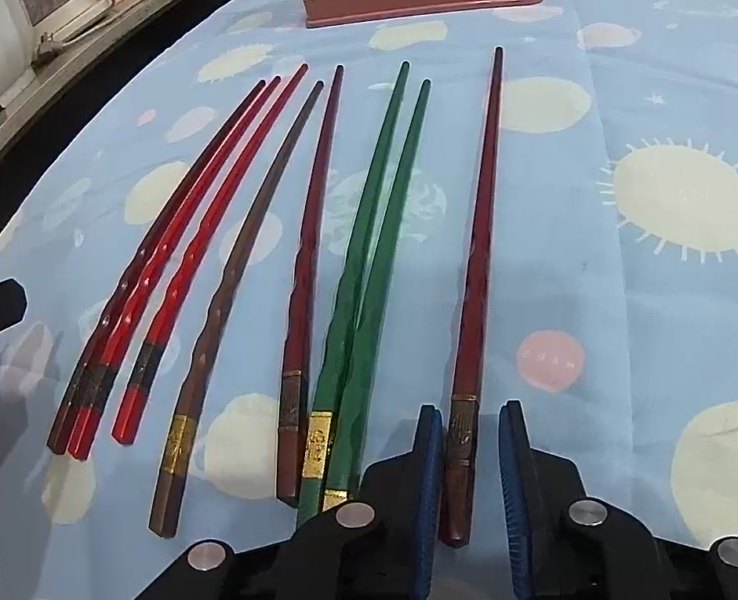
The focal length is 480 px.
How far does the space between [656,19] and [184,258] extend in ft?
1.016

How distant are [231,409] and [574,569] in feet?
0.386

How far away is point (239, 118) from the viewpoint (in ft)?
0.873

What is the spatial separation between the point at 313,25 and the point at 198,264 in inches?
9.51

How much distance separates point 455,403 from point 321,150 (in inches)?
5.47

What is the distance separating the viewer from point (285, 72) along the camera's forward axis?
29.0cm

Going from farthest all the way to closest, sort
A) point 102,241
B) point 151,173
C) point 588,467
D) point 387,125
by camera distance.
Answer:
1. point 151,173
2. point 102,241
3. point 387,125
4. point 588,467

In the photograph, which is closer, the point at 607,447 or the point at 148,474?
the point at 607,447

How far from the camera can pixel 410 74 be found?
24.5 centimetres

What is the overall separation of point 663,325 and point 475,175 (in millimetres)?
94

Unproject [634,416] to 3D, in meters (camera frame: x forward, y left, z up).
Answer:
(0.113, -0.069, -0.032)

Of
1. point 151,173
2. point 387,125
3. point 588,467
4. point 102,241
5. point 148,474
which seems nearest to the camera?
point 588,467

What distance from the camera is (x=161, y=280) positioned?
0.201 metres

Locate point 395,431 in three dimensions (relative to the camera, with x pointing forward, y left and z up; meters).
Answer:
(0.132, -0.007, -0.037)

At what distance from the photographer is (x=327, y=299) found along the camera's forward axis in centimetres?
16.8

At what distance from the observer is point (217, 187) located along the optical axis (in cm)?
22.9

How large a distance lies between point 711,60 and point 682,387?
208mm

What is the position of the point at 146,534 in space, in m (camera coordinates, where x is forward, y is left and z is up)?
(0.134, 0.077, -0.074)

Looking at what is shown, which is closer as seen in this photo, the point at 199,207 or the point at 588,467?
the point at 588,467

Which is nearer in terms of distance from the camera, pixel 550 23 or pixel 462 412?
pixel 462 412

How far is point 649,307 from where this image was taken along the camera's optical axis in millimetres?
129

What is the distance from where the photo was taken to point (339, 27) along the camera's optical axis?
31.9 cm

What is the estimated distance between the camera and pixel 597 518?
0.068 meters
